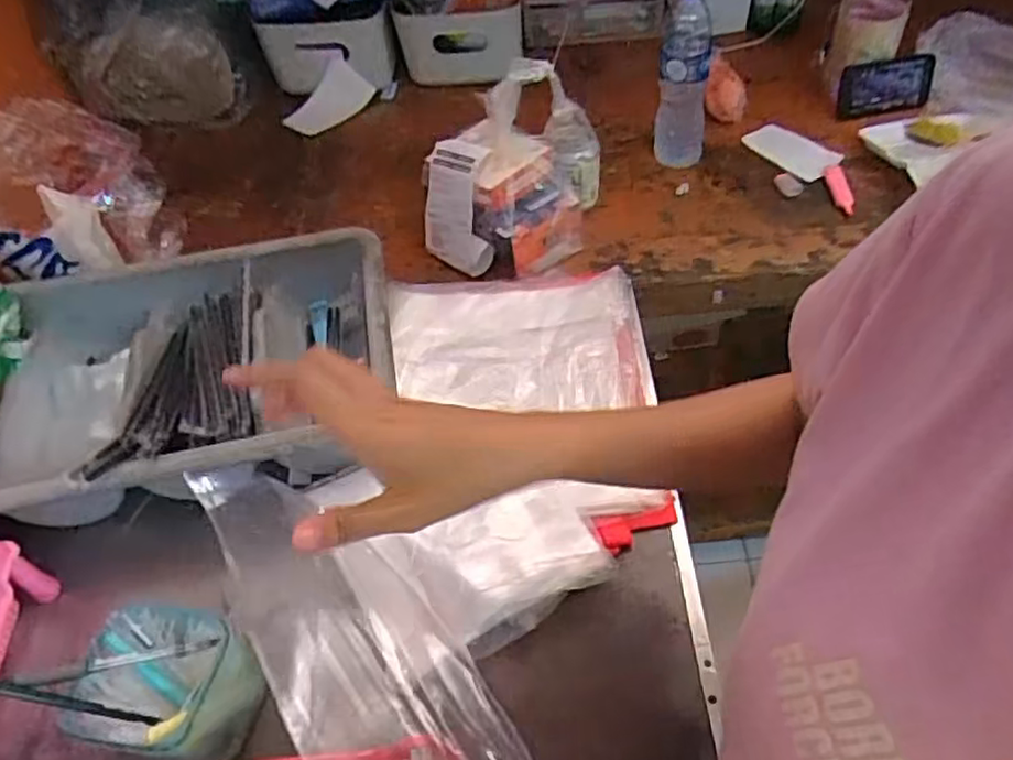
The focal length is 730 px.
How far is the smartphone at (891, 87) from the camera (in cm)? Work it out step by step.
Edge pixels: (836, 95), (932, 80)
True size across the line of sight ~ 14.6 cm
Size in the image = sqrt((932 - 836)**2 + (95 - 80)**2) = 97 px
Distance from the camera = focal length * true size / size in the image = 730 * 14.6 / 97 = 109.9 cm
